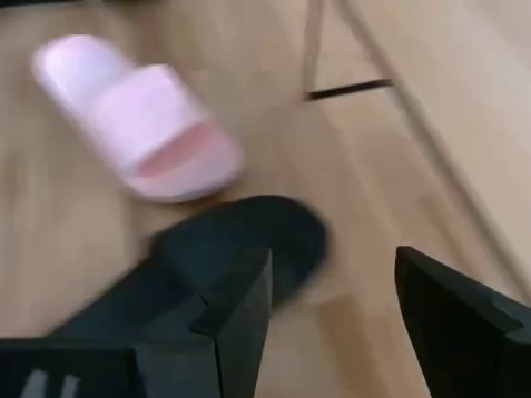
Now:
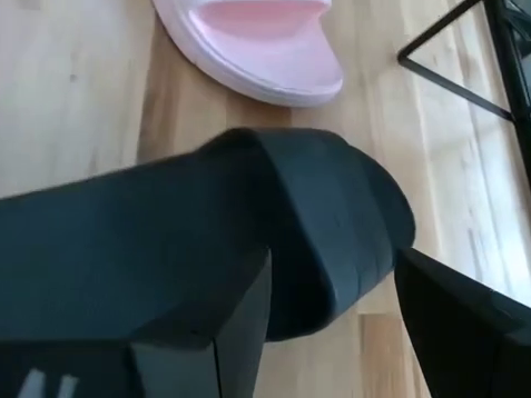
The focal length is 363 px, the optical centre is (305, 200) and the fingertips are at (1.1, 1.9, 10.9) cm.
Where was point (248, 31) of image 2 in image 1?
[172, 163]
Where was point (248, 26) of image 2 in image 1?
[169, 162]
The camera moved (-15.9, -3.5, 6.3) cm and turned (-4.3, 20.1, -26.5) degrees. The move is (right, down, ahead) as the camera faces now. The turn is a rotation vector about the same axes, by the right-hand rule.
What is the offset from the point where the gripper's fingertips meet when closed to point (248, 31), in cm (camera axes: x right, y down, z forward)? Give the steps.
In image 1: (172, 163)
Lens distortion: small
Without the rotation = (172, 163) rotated by (4.3, -20.1, 26.5) degrees = (48, 23)
Shift in x = 48 - 248 = -200 px
Pixels from centre = 48 - 305 = -257 px
Depth = (focal length × move right - pixels from centre × move ahead) / shift = (363 × (-15.9) - (-257) × 6.3) / (-200) = (-5771.7 - (-1619.1)) / (-200) = -4152.6 / (-200) = 20.8 cm
Right of the camera = (x - centre x) × depth / focal length = (248 - 305) × 20.8 / 363 = -3.3 cm
Down from the camera = (y - centre y) × depth / focal length = (31 - 200) × 20.8 / 363 = -9.7 cm
From the fingertips = (right, down, depth) - fingertips = (-3.3, -9.7, 20.8) - (1.1, 1.9, 10.9) = (-4.4, -11.6, 9.9) cm
Is that point where the fingertips would close? no
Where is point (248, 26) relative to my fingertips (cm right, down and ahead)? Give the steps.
In image 1: (169, 162)
Lens distortion: small
Without the rotation = (169, 162) rotated by (4.3, -20.1, 26.5) degrees = (44, 19)
Shift in x = 44 - 248 = -204 px
Pixels from centre = 44 - 305 = -261 px
Depth = (focal length × move right - pixels from centre × move ahead) / shift = (363 × (-15.9) - (-261) × 6.3) / (-204) = (-5771.7 - (-1644.3)) / (-204) = -4127.4 / (-204) = 20.2 cm
Right of the camera = (x - centre x) × depth / focal length = (248 - 305) × 20.2 / 363 = -3.2 cm
Down from the camera = (y - centre y) × depth / focal length = (26 - 200) × 20.2 / 363 = -9.7 cm
From the fingertips = (right, down, depth) - fingertips = (-3.2, -9.7, 20.2) - (1.1, 1.9, 10.9) = (-4.3, -11.6, 9.3) cm
Is that point where the fingertips would close? no
